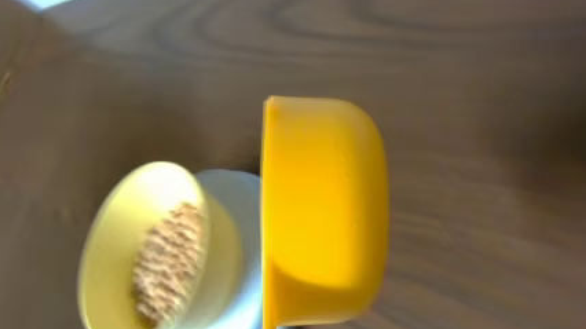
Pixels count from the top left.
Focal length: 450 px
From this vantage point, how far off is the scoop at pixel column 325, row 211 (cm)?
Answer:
10.0 centimeters.
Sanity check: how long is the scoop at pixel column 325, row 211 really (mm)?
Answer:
56 millimeters.
